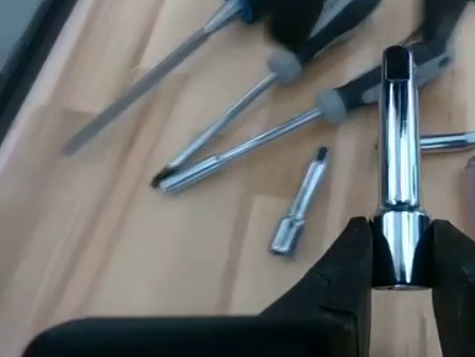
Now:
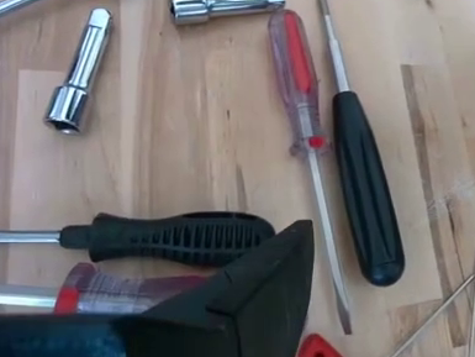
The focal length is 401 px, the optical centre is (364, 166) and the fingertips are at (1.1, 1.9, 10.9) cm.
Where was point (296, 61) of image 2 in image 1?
out of view
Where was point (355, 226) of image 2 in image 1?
out of view
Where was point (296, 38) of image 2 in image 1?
out of view
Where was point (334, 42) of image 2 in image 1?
out of view
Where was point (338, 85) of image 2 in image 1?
out of view
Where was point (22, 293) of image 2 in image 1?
out of view
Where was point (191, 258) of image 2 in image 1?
out of view
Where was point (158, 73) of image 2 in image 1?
[360, 206]
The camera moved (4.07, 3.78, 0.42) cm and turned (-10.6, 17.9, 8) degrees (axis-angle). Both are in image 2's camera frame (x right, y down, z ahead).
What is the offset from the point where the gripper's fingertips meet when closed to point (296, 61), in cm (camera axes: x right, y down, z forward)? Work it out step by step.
Match in image 1: out of view, so can't triangulate
Estimated depth ≈ 23.4 cm
Right of the camera = (x - centre x) * depth / focal length = (296 - 364) * 23.4 / 401 = -4.0 cm
Down from the camera = (y - centre y) * depth / focal length = (61 - 166) * 23.4 / 401 = -6.1 cm
From the fingertips = (right, down, depth) - fingertips = (-4.0, -6.1, 23.4) - (1.1, 1.9, 10.9) = (-5.1, -8.0, 12.5) cm
If I closed now, would that point be between the fingertips? no
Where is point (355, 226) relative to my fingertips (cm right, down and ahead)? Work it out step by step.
Match in image 1: out of view, so can't triangulate
Estimated depth ≈ 22.3 cm
Right of the camera = (x - centre x) * depth / focal length = (355 - 364) * 22.3 / 401 = -0.5 cm
Down from the camera = (y - centre y) * depth / focal length = (226 - 166) * 22.3 / 401 = 3.3 cm
From the fingertips = (right, down, depth) - fingertips = (-0.5, 3.3, 22.3) - (1.1, 1.9, 10.9) = (-1.6, 1.4, 11.4) cm
If I closed now, would that point be between the fingertips? no
